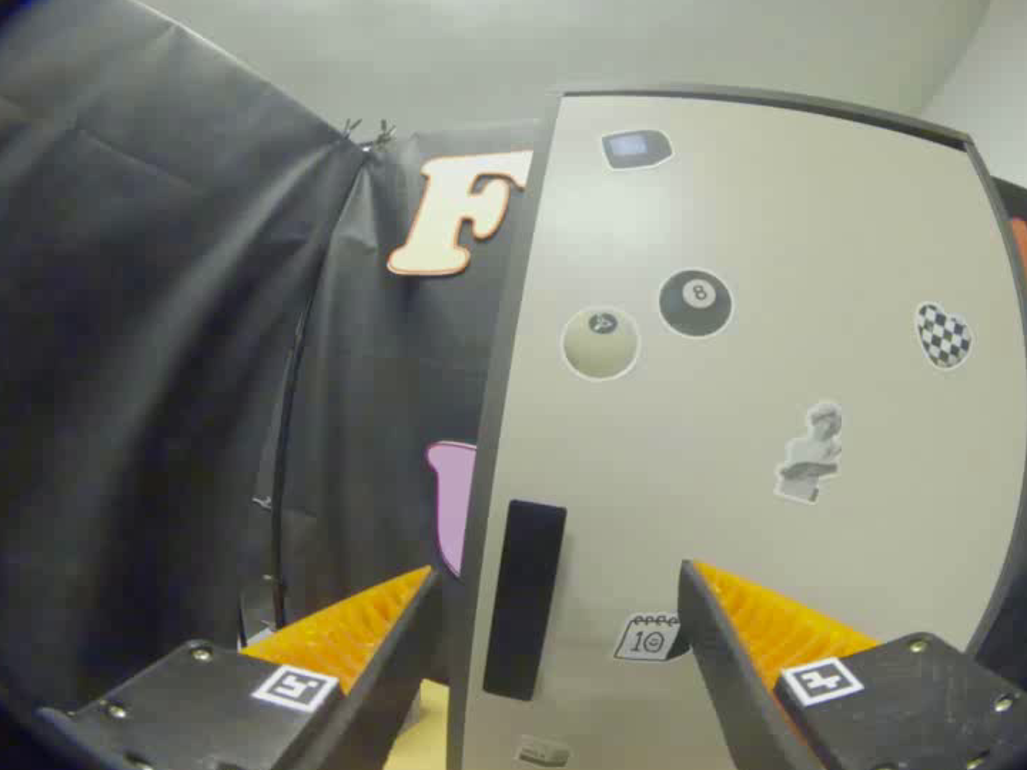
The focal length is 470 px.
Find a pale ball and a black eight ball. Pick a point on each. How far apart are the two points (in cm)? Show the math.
Pale ball: pixel (599, 342), depth ≈ 25.4 cm
Black eight ball: pixel (695, 303), depth ≈ 24.7 cm
Difference in the image plane ≈ 5.8 cm
Depth difference = 25.4 - 24.7 = 0.7 cm
Distance = sqrt(difference in the image plane^2 + depth difference^2) = sqrt(5.8^2 + 0.7^2) = 5.8 cm
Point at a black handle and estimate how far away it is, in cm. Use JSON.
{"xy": [524, 599], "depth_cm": 22.9}
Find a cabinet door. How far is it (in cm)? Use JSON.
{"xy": [756, 455], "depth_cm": 22.6}
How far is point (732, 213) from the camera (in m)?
0.251
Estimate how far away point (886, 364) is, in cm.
21.8
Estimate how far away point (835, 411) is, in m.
0.220
